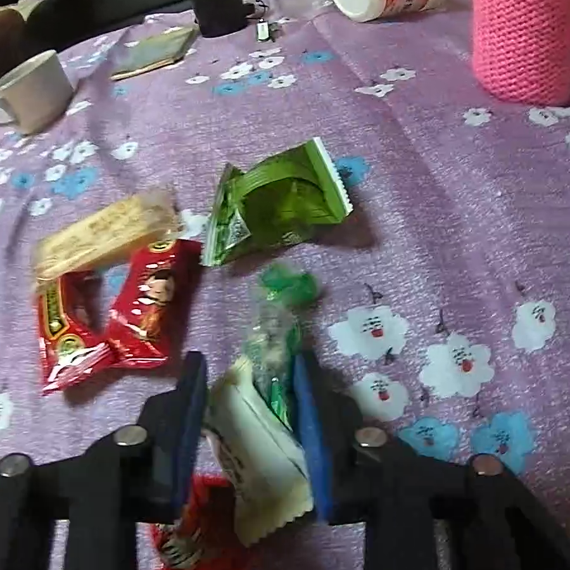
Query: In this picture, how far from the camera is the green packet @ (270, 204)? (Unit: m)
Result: roughly 0.152 m
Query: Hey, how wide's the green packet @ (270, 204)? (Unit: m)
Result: roughly 0.035 m
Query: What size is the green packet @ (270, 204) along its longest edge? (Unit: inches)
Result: roughly 2.2 in
